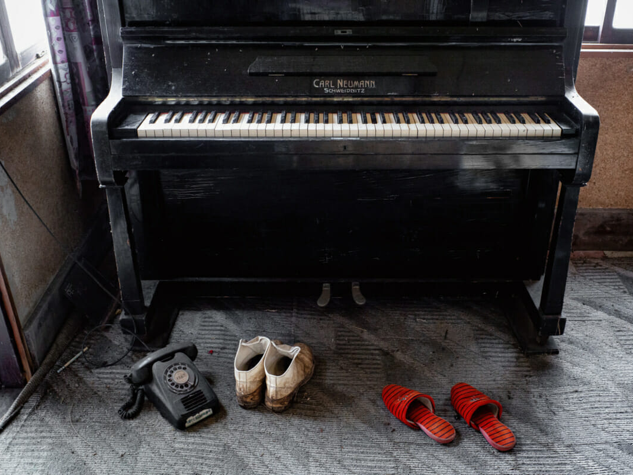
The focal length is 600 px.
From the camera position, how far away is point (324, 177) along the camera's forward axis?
223 centimetres

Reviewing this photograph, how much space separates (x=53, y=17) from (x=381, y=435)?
184 cm

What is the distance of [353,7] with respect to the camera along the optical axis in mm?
1896

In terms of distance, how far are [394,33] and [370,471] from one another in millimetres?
1346

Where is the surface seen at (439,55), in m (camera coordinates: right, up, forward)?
(0.40, 0.58, 1.91)

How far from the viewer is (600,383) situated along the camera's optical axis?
6.79 ft

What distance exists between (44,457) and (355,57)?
1.56m

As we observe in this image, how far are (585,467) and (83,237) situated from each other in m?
2.09

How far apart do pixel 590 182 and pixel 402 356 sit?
1.26m

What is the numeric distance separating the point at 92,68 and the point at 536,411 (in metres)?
2.01

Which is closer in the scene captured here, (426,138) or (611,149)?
(426,138)

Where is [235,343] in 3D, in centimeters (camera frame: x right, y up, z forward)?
(-31, -40, 229)

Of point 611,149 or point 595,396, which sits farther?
point 611,149

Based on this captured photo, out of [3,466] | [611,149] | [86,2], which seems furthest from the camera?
[611,149]

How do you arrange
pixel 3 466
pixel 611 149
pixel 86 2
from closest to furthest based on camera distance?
pixel 3 466 < pixel 86 2 < pixel 611 149

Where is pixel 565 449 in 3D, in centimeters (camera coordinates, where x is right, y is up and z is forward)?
(76, -65, 182)

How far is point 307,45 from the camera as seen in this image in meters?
1.91

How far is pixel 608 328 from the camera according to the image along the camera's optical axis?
92.1 inches

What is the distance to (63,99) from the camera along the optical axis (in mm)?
2299

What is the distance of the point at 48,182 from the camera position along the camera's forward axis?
7.63 ft

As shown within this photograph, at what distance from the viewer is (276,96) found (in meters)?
1.93

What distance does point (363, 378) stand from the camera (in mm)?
2116
